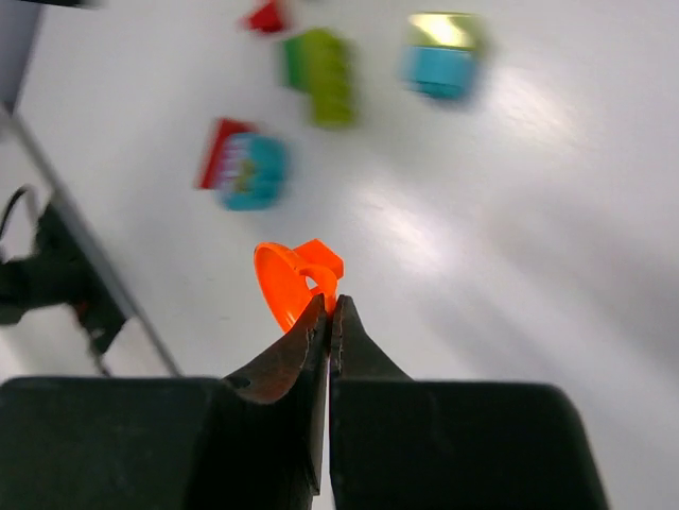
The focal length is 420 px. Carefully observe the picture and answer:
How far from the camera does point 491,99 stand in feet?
0.83

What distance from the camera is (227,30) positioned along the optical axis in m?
0.35

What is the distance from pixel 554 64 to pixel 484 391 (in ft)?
0.84

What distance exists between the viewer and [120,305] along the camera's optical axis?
1.525 feet

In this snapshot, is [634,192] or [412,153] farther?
[412,153]

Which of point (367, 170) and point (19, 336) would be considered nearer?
point (367, 170)

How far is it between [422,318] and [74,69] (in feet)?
1.60

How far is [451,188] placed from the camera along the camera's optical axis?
27.1 cm

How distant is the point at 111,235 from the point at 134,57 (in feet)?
0.63

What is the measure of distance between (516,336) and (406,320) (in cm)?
7.3

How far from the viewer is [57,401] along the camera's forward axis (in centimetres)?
3.3

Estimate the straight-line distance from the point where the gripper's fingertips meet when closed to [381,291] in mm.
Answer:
158

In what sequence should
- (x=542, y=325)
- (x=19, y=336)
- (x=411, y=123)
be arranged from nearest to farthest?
(x=542, y=325) → (x=411, y=123) → (x=19, y=336)

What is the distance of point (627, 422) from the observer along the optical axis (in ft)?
0.77

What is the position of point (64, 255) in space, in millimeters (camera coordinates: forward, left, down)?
(506, 348, 3)

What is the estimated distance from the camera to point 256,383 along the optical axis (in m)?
0.07

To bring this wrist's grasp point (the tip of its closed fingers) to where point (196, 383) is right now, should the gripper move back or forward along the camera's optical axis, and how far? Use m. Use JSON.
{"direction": "back", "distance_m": 0.115}

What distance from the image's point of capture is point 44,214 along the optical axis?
1.728 ft

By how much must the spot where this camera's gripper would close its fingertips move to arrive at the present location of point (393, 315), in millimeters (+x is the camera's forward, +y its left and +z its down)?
(152, -38, 26)

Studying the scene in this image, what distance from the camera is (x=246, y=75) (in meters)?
0.35

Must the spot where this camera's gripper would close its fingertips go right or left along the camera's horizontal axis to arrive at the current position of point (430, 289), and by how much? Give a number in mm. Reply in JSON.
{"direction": "right", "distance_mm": 62}

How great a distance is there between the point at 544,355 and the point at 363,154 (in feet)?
0.58

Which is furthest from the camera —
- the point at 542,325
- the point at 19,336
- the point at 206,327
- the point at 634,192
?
the point at 19,336

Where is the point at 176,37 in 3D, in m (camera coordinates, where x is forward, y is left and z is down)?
(0.386, 0.160, -0.201)

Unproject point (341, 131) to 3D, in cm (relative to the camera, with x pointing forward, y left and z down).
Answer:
(30.8, 0.5, -9.0)

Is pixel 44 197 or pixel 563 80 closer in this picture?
pixel 563 80

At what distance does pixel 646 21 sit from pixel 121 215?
1.572 feet
